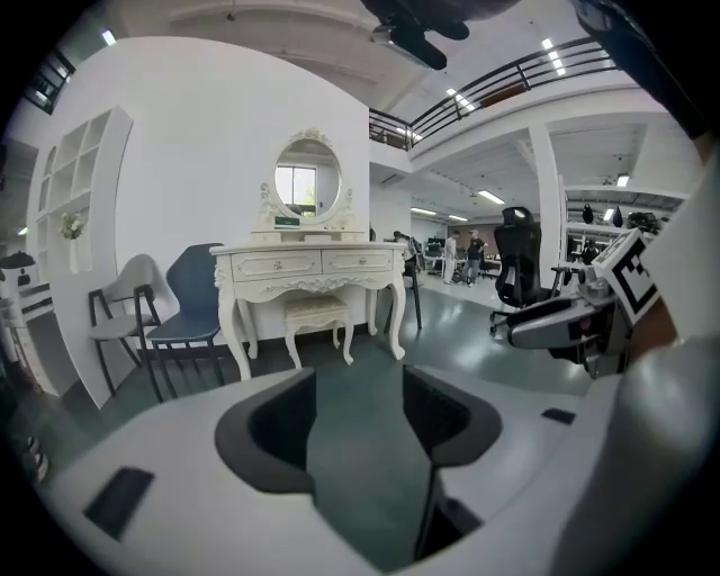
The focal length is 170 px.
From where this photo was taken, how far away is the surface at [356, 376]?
94.6 centimeters
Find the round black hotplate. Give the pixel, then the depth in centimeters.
no round black hotplate in view
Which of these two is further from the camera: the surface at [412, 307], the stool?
the surface at [412, 307]
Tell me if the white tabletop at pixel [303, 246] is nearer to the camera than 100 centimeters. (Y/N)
Y
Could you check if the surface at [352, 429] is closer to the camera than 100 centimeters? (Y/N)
Y
